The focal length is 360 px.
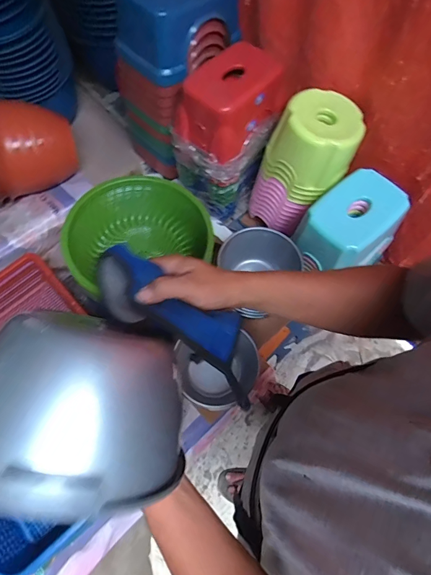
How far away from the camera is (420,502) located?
0.630 feet

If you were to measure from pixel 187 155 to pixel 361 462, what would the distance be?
32.15 inches

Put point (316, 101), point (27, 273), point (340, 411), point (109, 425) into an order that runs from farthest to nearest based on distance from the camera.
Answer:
1. point (27, 273)
2. point (316, 101)
3. point (340, 411)
4. point (109, 425)

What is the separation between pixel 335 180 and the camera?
84.7 cm

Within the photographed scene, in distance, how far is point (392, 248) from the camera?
1012 millimetres

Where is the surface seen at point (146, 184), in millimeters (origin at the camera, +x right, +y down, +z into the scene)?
(-160, -238, 821)

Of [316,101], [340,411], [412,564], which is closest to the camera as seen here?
[412,564]

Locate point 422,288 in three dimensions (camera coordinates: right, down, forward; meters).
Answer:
(0.207, 0.001, 0.355)

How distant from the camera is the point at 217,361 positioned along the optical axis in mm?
335

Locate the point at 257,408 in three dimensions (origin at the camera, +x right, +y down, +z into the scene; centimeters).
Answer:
(15.0, 42.7, 125.9)

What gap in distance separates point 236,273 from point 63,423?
0.22 metres

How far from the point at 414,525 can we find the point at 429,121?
2.524ft

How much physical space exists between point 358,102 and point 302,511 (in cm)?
84.7

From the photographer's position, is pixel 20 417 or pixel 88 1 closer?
pixel 20 417

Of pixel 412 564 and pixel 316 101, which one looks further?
pixel 316 101

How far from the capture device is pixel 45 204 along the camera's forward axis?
1.06 m

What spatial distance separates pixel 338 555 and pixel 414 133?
806 mm

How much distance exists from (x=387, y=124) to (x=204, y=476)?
1.13 metres

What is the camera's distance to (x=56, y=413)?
0.25 meters

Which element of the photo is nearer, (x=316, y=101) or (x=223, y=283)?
(x=223, y=283)

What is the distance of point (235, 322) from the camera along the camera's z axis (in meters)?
0.36

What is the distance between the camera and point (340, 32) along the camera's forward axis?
0.74 metres

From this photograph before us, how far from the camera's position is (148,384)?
0.998 ft
